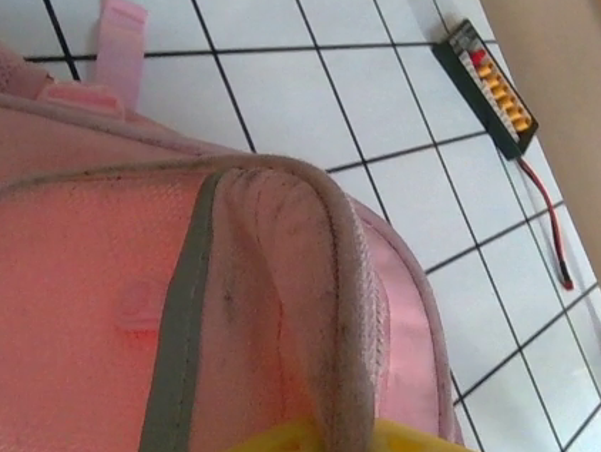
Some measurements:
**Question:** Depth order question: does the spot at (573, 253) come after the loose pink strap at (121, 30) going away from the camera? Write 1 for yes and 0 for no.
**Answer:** 1

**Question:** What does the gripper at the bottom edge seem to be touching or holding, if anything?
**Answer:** The edge of a pink fabric bag

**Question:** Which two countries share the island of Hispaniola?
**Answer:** Haiti and the Dominican Republic share the island of Hispaniola.

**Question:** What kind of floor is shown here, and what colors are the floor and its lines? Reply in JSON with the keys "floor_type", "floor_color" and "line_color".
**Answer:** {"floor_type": "tile", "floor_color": "white", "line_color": "black"}

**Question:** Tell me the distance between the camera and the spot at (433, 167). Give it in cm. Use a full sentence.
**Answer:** In this image, the depth of the spot at (433, 167) is roughly 50.2 cm.

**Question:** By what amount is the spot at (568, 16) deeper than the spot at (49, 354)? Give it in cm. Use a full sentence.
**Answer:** The spot at (568, 16) sits deeper in the scene than the spot at (49, 354), by 44.6 cm.

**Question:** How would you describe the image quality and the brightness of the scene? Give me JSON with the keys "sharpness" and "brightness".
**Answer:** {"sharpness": "somewhat soft and grainy", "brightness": "moderately bright"}

